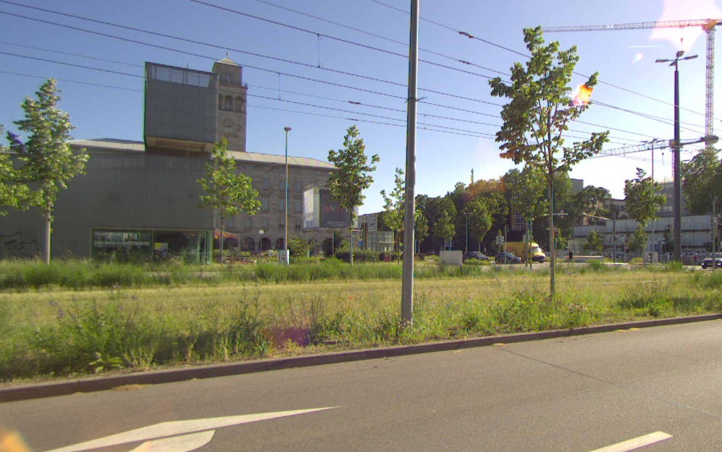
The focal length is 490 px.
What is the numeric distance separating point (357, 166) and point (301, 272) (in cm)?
499

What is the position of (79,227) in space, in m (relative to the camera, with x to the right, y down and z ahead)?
(-17.82, 0.11, 33.23)

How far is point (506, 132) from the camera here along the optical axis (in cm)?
1000

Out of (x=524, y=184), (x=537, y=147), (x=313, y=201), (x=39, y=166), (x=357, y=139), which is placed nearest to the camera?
(x=537, y=147)

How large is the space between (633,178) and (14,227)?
38.4 meters

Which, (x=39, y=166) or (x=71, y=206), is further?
(x=71, y=206)

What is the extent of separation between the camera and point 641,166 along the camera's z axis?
96.1 feet

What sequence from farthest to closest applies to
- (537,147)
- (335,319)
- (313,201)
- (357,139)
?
(313,201)
(357,139)
(537,147)
(335,319)

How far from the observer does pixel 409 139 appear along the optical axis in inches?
289

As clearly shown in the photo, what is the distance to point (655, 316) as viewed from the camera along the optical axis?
8.72 m

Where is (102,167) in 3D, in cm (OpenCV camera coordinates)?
(-1667, -366, 3382)

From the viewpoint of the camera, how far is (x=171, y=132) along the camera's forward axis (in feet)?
116

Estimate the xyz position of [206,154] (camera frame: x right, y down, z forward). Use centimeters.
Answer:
(-1185, -533, 3950)

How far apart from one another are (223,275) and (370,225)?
62.6m

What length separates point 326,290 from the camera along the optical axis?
12167mm

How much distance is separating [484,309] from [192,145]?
113ft

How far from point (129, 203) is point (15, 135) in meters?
19.7

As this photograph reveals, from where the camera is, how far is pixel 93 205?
3353 cm

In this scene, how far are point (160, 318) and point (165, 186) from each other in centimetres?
2899

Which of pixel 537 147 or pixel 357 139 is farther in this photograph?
pixel 357 139

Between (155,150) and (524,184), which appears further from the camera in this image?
(155,150)

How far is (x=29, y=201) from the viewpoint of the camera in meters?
32.3

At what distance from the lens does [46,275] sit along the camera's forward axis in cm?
1388
